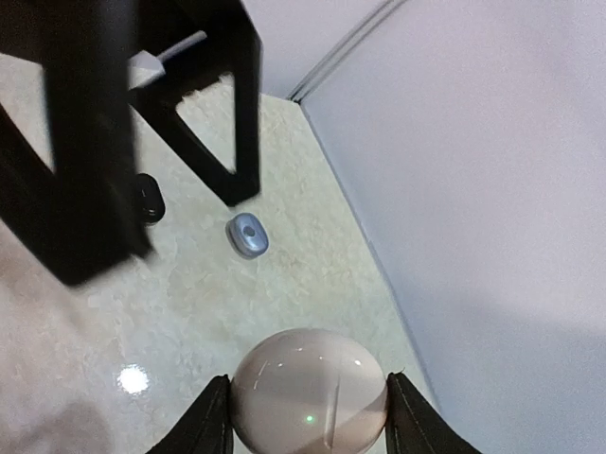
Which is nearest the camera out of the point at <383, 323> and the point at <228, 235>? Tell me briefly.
The point at <228, 235> is nearer.
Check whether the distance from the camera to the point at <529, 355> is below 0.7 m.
yes
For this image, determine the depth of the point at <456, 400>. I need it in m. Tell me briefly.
The depth is 0.545 m.
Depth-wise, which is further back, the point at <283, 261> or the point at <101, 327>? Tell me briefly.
Probably the point at <283, 261>.
